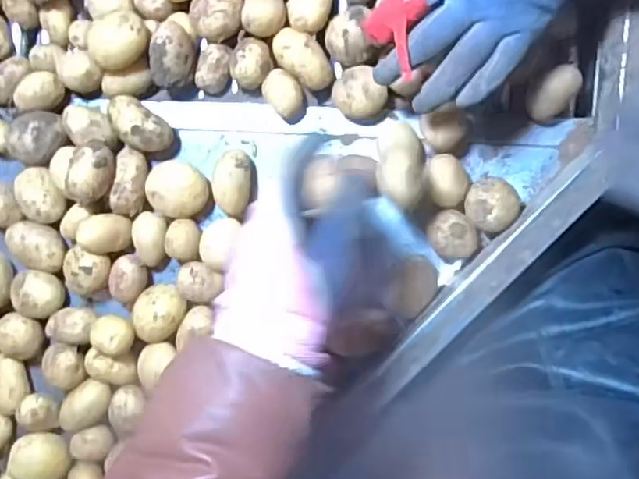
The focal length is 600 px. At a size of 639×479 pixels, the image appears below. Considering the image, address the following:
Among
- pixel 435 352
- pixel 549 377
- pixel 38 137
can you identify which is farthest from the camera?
pixel 38 137

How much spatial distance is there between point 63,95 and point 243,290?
303mm

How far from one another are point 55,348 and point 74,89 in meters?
0.239

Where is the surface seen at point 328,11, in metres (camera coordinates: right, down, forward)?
(0.007, -0.197, 0.511)

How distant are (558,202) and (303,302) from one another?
0.732 ft

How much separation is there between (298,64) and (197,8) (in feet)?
0.332

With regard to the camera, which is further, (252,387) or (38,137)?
(38,137)

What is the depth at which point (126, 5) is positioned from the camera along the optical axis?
51.7cm

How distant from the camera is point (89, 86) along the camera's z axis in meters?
0.536

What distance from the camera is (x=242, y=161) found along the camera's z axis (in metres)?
0.518

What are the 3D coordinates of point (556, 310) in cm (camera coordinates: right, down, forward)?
(17.5, 5.2, 45.9)

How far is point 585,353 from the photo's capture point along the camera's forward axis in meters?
0.433

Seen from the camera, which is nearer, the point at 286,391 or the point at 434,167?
the point at 286,391

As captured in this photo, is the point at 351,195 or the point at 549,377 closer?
the point at 351,195

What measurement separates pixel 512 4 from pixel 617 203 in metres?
0.159

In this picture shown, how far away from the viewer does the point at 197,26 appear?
0.515 m

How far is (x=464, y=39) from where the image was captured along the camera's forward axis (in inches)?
16.67

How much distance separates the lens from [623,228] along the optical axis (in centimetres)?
44.1

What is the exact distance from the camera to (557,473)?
0.798ft

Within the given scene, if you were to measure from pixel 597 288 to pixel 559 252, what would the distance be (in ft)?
0.116

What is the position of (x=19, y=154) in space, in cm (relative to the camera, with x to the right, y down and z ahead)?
(-27.0, -7.6, 52.8)

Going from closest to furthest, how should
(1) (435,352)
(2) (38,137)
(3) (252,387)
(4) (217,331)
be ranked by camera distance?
(3) (252,387), (4) (217,331), (1) (435,352), (2) (38,137)

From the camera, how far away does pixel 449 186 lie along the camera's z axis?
489 millimetres
